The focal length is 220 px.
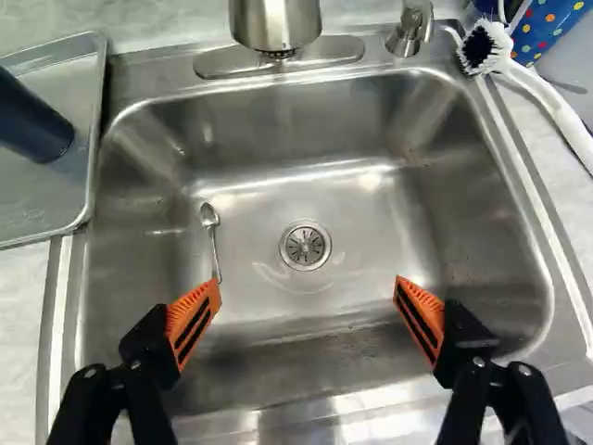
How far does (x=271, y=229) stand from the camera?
0.493 m

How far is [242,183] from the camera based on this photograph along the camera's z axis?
0.501 m

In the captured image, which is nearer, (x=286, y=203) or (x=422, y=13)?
(x=422, y=13)

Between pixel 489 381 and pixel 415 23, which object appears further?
pixel 415 23

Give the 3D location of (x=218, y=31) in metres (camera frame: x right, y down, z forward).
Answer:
(-0.140, -0.324, 0.353)

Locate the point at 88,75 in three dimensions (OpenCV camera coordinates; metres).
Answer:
(-0.330, -0.237, 0.325)

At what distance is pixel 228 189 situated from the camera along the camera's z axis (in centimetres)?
49.9

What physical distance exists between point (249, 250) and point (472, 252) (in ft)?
1.357

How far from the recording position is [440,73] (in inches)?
13.29

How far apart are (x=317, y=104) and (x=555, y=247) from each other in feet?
1.274

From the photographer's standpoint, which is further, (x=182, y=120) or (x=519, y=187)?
(x=182, y=120)

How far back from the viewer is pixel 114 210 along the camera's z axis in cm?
30.1

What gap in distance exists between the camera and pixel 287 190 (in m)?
0.513

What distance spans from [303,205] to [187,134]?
259 millimetres

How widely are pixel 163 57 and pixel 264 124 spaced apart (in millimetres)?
181

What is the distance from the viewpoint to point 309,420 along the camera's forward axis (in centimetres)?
22.1

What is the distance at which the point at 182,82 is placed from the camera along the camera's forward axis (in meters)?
0.329

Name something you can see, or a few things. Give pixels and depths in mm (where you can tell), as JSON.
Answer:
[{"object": "tray", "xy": [45, 204]}, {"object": "sink", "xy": [305, 129], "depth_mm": 422}]
